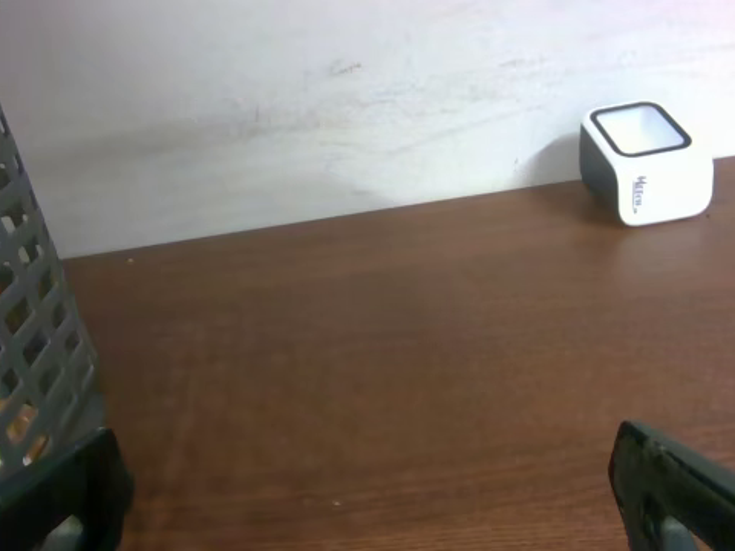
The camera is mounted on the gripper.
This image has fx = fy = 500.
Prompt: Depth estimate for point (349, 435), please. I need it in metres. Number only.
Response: 0.322

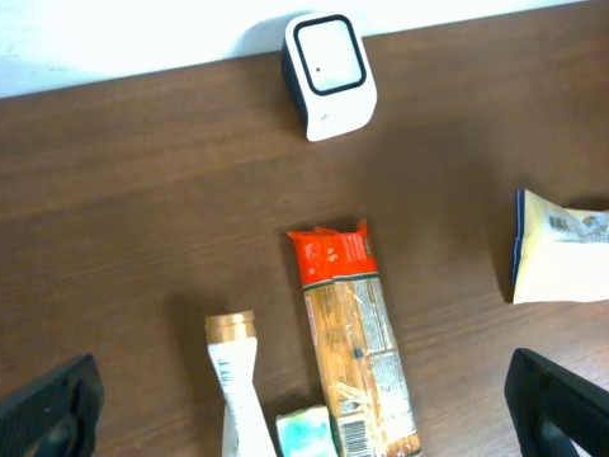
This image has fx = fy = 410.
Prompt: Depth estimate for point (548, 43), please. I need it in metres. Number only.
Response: 0.632

